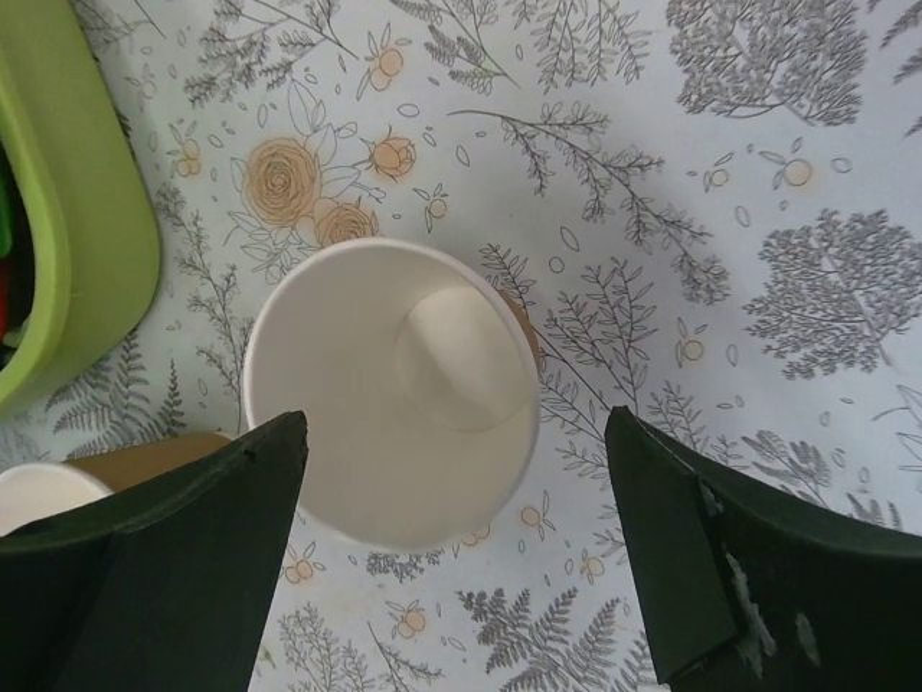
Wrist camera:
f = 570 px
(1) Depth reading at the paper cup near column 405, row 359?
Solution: 9.9 inches.
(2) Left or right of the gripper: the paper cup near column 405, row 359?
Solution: Left.
